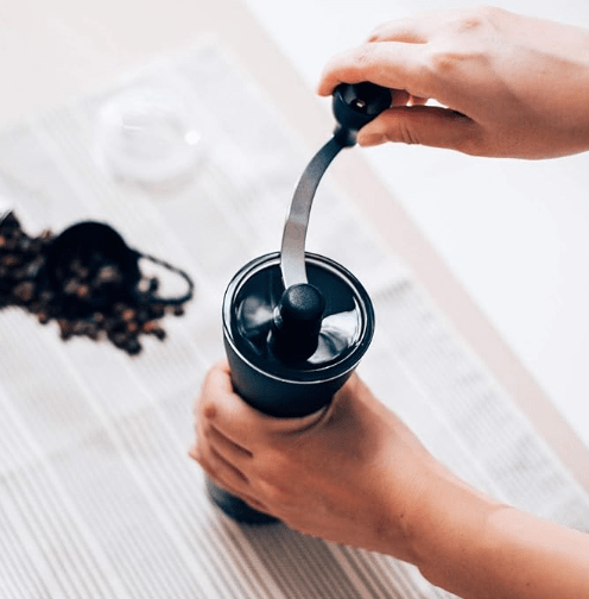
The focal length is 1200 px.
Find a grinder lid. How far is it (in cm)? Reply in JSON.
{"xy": [298, 319], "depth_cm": 51.7}
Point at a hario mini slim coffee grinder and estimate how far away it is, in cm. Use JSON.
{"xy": [301, 303], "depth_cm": 51.9}
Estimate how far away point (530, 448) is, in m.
0.765
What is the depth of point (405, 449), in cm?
61.8
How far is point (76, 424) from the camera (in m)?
0.731
